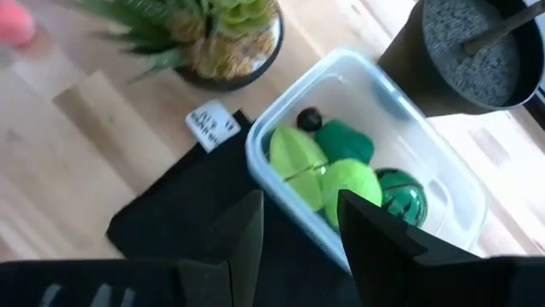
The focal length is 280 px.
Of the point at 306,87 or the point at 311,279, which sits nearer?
the point at 306,87

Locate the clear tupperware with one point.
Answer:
[407,143]

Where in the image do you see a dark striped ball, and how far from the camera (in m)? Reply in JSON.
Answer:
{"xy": [400, 198], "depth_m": 0.219}

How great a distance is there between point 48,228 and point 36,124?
0.279 feet

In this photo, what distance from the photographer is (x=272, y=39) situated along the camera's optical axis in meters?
0.218

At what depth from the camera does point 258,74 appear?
22.4 centimetres

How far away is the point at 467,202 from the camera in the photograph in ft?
0.710

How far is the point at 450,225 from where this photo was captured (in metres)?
0.217

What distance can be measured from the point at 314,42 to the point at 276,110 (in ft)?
0.507

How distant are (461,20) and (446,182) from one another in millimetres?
141

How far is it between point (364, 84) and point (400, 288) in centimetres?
18.2

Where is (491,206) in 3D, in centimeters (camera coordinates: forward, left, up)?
(31.8, -24.9, -6.2)

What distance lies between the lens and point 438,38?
8.99 inches

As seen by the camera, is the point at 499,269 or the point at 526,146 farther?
the point at 526,146

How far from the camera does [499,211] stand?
0.320 m

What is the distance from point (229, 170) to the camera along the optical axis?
240 millimetres

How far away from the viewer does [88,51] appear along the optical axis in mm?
240

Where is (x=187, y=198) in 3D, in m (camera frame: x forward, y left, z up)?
(0.220, 0.072, -0.035)
